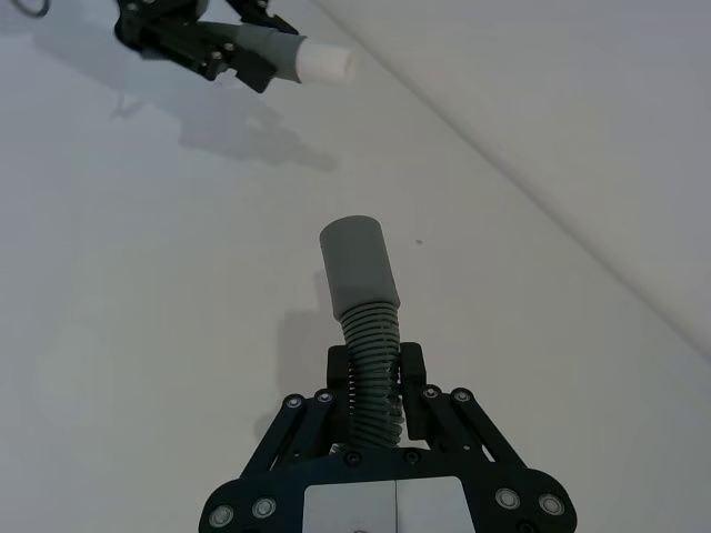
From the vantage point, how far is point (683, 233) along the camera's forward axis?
37.4 cm

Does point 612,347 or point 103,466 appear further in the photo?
point 612,347

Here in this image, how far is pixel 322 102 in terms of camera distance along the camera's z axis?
0.411 metres

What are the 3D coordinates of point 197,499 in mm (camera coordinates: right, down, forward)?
(-76, 110, 204)

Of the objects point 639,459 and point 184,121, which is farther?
point 184,121

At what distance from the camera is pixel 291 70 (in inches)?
9.33

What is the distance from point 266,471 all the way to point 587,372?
27.2 cm

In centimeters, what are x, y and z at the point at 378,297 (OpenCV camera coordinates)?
(0.8, 1.2, 17.0)

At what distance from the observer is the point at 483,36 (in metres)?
0.428

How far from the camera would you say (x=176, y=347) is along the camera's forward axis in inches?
9.88

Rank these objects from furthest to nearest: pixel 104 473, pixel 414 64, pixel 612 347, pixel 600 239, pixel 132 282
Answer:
1. pixel 414 64
2. pixel 600 239
3. pixel 612 347
4. pixel 132 282
5. pixel 104 473

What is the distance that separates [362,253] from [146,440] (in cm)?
14.8

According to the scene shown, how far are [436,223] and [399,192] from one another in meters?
0.043

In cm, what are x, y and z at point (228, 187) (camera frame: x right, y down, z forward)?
(-9.8, -6.1, 33.1)

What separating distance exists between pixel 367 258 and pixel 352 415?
0.060 meters

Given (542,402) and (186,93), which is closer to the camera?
(542,402)

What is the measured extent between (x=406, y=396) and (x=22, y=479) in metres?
0.182

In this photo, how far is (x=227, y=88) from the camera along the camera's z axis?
15.06 inches

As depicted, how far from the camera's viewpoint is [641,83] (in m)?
0.350

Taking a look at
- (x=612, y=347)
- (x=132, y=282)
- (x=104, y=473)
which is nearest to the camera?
(x=104, y=473)

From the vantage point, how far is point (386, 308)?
0.556ft

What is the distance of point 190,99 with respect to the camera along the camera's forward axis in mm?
364

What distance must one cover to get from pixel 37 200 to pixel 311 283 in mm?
189
